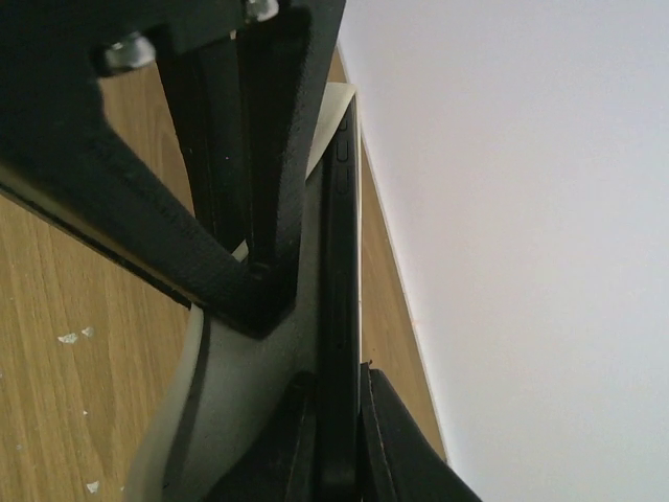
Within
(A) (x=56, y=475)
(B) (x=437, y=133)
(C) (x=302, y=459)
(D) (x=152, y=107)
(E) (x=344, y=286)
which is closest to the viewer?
(C) (x=302, y=459)

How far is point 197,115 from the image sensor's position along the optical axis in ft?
0.282

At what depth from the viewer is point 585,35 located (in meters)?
0.409

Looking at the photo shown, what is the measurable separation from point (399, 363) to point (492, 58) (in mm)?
371

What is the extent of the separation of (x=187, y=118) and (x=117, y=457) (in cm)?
23.4

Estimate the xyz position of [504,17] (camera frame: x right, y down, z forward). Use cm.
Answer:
(18.9, -26.5, 45.6)

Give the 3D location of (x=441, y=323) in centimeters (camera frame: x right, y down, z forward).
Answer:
(13.8, 9.3, 53.5)

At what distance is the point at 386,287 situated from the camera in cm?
50.3

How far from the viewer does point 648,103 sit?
38.2 cm

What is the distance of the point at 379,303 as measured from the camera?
482 mm

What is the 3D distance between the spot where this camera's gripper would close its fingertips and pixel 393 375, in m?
0.393

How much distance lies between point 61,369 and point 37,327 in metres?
0.027

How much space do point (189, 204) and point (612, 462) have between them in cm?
49.0

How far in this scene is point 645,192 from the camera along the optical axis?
0.388m

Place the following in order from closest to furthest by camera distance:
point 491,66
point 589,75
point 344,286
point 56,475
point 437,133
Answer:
point 344,286, point 56,475, point 589,75, point 491,66, point 437,133

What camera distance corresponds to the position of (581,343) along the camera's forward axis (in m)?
0.433

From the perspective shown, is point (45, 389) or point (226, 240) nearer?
point (226, 240)

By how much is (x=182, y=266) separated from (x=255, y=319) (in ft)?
0.089

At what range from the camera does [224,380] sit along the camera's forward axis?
8.6 centimetres

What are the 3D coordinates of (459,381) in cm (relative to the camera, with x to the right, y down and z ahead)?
(15.9, 16.5, 52.5)

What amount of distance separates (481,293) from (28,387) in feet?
1.456

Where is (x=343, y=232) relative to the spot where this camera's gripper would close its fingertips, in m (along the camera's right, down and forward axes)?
(0.001, -0.038, 0.004)

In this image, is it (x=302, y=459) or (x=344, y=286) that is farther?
(x=344, y=286)

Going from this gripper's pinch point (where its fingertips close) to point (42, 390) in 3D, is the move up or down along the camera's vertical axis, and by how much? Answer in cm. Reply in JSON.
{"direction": "down", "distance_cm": 4.2}

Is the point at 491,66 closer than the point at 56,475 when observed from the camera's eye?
No

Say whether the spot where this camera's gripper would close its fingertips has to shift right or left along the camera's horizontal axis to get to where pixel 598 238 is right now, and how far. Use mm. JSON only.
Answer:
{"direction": "right", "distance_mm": 268}

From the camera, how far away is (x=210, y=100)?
8.5 centimetres
